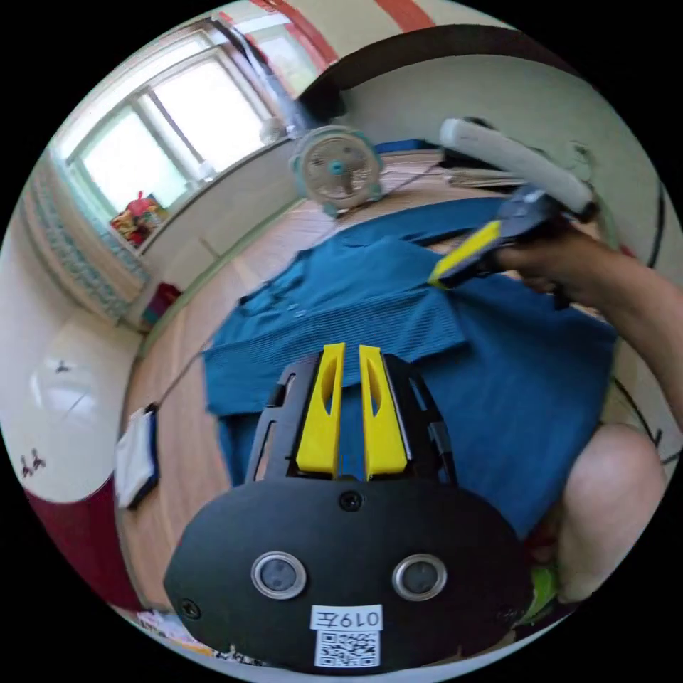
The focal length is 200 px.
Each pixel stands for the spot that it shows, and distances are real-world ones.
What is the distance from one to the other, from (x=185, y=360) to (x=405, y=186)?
103.0cm

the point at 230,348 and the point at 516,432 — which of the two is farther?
the point at 230,348

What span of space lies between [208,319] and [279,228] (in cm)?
59.4

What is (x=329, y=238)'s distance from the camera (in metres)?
0.532

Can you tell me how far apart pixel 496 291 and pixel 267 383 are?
40.5 cm

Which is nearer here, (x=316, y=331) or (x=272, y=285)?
(x=316, y=331)

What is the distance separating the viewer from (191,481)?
0.294 m

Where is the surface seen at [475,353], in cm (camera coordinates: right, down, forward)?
(16.6, 0.9, 22.3)

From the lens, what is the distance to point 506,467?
0.147 m

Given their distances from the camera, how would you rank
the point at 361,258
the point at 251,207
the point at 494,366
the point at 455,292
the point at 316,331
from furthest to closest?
the point at 251,207, the point at 361,258, the point at 316,331, the point at 455,292, the point at 494,366

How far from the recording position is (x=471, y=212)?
345 mm

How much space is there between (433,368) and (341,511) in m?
0.227

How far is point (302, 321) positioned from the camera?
1.208 feet

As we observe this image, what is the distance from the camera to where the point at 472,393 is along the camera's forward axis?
205 mm

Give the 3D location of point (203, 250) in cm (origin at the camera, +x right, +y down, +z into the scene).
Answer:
(-105.8, -71.0, 115.4)

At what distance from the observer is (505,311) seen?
225 millimetres

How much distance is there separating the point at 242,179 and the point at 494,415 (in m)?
1.809

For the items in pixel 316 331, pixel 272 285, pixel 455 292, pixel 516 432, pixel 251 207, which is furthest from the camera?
pixel 251 207

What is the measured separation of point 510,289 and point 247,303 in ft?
1.967

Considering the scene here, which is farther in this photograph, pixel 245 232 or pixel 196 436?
pixel 245 232

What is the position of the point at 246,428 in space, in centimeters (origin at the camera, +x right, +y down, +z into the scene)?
(-17.0, 14.0, 30.0)

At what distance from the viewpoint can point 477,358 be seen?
0.718 ft

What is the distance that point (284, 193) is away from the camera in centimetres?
123.6
